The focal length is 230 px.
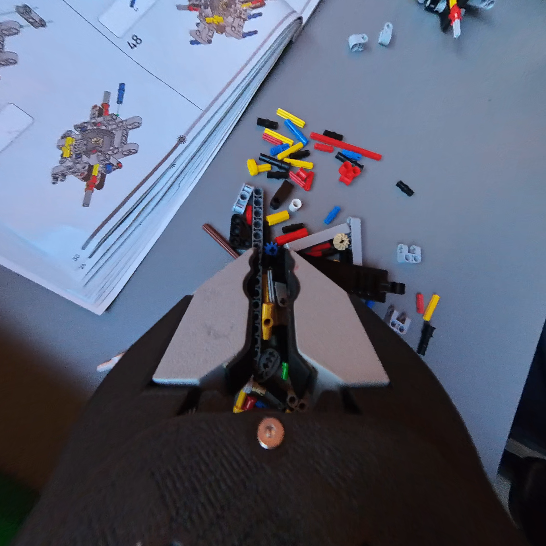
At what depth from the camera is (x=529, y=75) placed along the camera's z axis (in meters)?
0.24

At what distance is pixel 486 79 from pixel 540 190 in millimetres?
124

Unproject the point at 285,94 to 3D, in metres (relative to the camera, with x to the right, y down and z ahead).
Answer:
(0.010, -0.144, 0.185)

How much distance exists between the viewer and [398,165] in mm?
200

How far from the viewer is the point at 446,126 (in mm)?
215

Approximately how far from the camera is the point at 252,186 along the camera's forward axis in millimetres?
164

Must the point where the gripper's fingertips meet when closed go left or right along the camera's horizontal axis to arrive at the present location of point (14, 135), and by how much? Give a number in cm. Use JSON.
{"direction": "left", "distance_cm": 15.8}

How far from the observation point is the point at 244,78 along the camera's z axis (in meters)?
0.17

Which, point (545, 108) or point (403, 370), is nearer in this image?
point (403, 370)

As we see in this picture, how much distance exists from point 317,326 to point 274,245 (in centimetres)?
9.2

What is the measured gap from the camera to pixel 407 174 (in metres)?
0.20

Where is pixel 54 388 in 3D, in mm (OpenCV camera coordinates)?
(-128, 68, 134)

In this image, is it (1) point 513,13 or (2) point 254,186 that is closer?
(2) point 254,186

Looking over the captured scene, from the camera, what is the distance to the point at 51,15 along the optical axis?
0.477 ft

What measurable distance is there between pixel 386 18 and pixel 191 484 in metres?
0.35

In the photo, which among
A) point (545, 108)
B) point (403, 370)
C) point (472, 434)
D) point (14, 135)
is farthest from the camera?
point (545, 108)

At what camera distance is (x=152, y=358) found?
7.0 cm

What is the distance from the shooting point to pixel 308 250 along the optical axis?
17.4cm

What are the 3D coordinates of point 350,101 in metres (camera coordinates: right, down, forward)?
(0.067, -0.147, 0.197)

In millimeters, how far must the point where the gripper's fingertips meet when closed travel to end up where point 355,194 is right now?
92

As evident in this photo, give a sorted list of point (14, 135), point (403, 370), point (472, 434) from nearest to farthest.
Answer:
point (403, 370) < point (14, 135) < point (472, 434)

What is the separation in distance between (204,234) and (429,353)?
0.20 meters

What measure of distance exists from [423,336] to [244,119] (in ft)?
0.72

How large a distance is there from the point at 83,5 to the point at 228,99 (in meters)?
0.10

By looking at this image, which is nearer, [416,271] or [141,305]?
[141,305]

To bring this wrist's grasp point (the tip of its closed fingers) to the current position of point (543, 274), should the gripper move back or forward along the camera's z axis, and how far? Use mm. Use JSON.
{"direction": "forward", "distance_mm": 68}

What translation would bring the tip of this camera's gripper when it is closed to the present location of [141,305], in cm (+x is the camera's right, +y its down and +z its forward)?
(-8.5, 3.6, -0.4)
